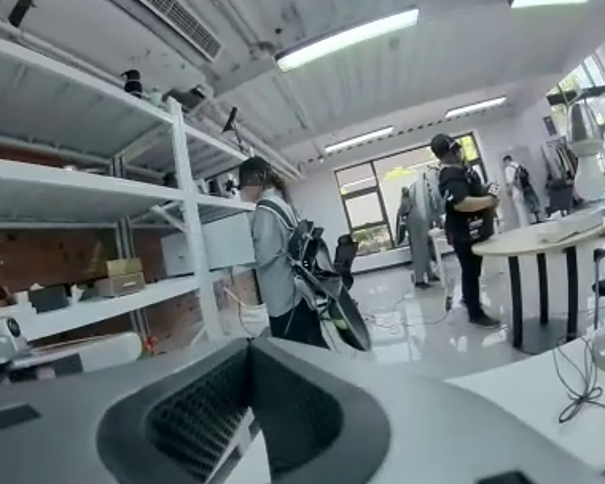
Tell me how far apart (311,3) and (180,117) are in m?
1.522

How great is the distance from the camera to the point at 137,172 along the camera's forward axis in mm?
1420

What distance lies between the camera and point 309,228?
1.239 meters

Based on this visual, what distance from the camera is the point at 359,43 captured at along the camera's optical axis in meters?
2.070

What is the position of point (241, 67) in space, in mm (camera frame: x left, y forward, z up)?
(555, 1989, 1751)

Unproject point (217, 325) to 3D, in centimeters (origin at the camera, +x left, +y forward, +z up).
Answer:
(41.4, 113.5, -42.9)

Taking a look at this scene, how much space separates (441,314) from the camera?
2537mm

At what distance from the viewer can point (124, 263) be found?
106.0cm

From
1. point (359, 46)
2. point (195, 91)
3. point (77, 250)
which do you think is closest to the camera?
point (77, 250)

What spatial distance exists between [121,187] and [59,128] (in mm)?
609

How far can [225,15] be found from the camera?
52.76 inches

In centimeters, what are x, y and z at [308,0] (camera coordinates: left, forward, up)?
(-14.6, 141.9, 192.5)

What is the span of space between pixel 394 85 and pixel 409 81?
0.868ft

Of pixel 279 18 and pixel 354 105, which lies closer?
pixel 279 18

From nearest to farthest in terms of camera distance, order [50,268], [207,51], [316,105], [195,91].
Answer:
[50,268], [207,51], [195,91], [316,105]

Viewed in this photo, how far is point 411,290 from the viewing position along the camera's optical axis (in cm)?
356.1

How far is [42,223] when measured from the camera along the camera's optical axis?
755 mm

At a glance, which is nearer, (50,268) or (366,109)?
(50,268)

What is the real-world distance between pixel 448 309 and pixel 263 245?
245.8 cm

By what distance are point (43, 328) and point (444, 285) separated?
379.2 cm

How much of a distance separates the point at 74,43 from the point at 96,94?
0.858m

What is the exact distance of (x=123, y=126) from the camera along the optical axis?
93.0cm
